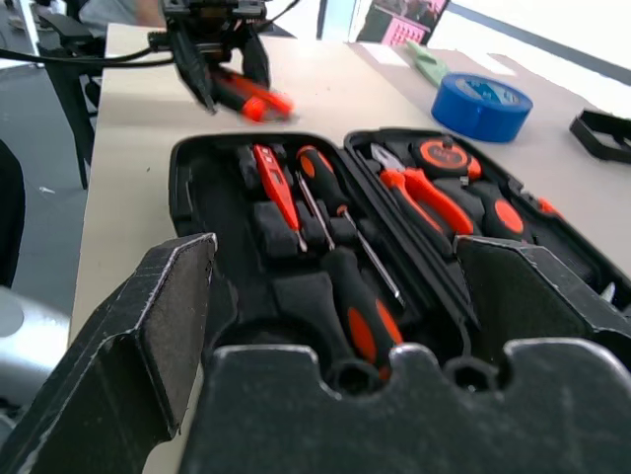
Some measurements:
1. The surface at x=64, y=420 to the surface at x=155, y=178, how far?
29.4 centimeters
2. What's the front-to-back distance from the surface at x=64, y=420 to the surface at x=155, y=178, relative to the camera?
26.8 centimeters
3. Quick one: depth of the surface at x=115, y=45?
52.4 centimeters
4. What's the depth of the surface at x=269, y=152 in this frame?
33.2 centimeters
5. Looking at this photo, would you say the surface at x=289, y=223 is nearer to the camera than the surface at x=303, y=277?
no
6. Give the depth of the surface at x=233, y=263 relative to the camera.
24.8 centimeters
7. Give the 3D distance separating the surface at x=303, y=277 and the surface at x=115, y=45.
48.3 centimeters
